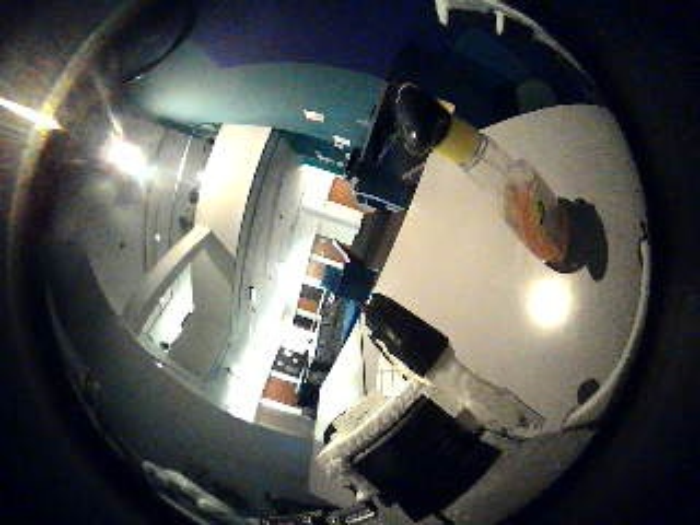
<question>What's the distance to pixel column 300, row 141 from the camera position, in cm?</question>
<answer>Estimated at 361.6 centimeters.</answer>
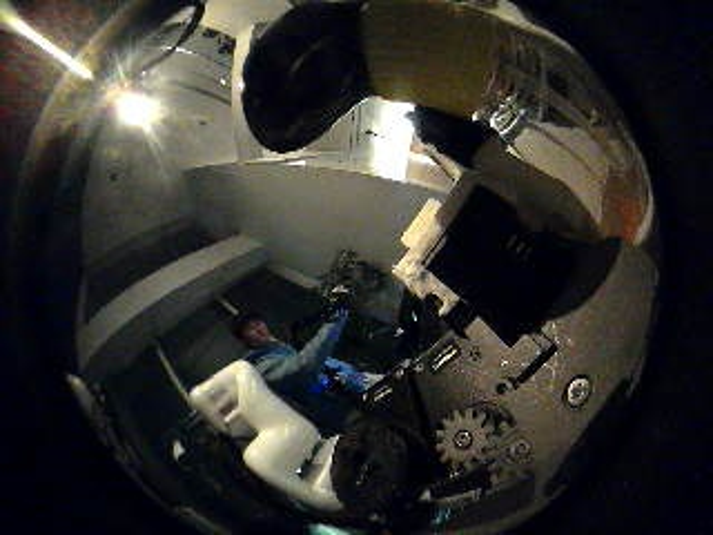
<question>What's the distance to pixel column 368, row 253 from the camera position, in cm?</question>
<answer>Estimated at 208.9 centimeters.</answer>
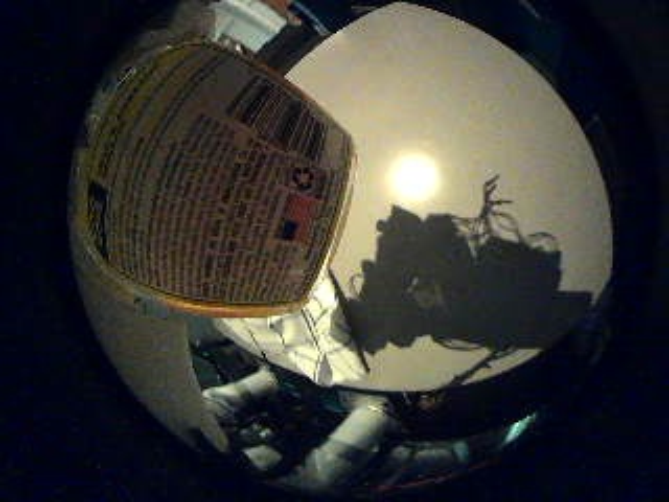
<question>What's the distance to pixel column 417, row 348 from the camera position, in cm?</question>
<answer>Estimated at 14.6 centimeters.</answer>
